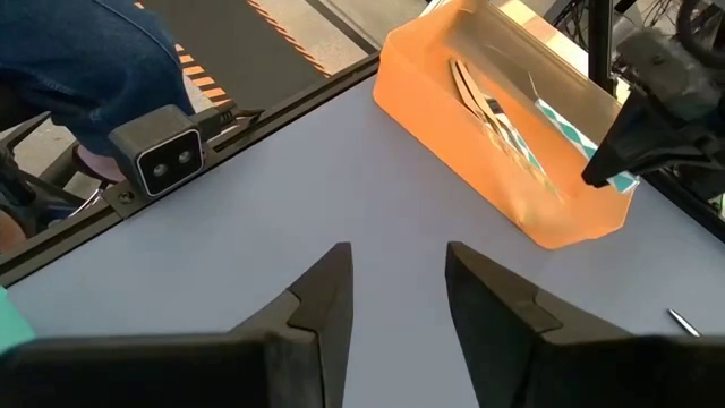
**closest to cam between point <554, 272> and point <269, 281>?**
point <269, 281>

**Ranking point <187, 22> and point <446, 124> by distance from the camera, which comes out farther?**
point <187, 22>

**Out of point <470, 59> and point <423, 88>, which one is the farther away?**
point <470, 59>

